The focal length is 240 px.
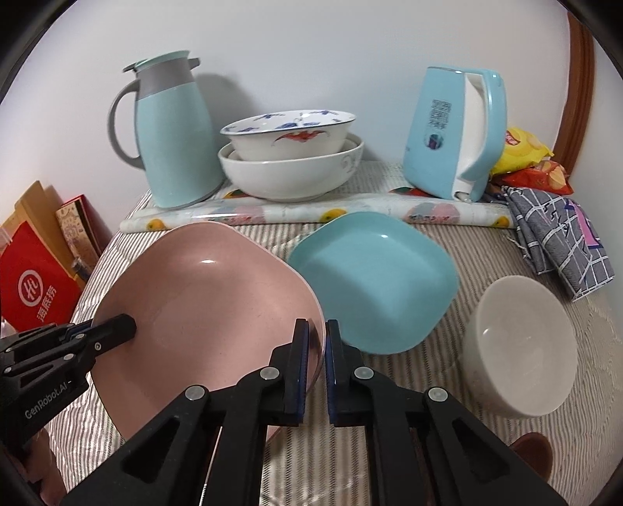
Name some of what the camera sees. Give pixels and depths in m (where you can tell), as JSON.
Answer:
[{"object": "blue square plate", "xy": [374, 280], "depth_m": 0.224}, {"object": "teal thermos jug", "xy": [171, 136], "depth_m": 0.245}, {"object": "white bowl", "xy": [518, 346]}, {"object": "rolled fruit-print mat", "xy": [312, 212], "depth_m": 0.273}, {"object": "blue kettle", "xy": [452, 132], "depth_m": 0.241}, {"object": "pink square plate", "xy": [203, 296], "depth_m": 0.151}]

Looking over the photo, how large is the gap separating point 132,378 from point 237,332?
0.279ft

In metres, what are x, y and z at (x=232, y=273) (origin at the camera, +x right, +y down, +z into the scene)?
(-0.057, 0.005, 0.156)

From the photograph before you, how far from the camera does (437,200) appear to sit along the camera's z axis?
27.6cm

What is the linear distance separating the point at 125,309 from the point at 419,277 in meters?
0.255

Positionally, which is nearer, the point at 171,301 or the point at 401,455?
the point at 401,455

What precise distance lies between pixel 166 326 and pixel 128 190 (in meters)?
0.490

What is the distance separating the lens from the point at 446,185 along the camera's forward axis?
28.8cm

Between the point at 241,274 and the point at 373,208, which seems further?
the point at 373,208

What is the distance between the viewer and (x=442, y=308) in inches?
7.02

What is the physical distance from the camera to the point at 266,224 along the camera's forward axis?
287 millimetres

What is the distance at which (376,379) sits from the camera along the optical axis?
0.073 meters

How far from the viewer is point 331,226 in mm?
245

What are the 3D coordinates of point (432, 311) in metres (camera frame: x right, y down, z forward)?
(0.101, 0.040, 0.186)

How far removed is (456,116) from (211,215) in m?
0.340

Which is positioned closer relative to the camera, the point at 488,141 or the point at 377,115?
the point at 488,141

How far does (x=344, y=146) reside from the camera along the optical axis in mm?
296

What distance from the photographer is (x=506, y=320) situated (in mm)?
173
